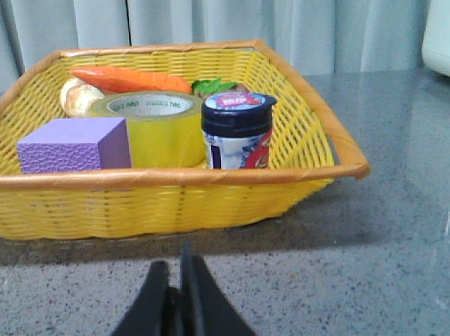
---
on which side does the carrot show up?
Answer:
Left.
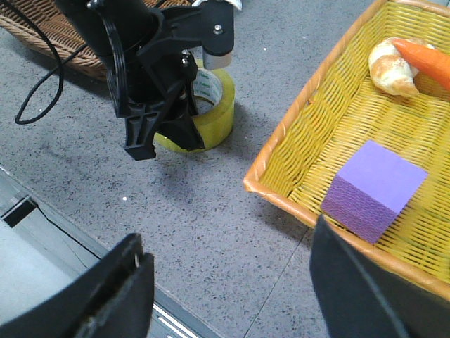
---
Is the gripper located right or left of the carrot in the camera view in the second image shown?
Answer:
Left.
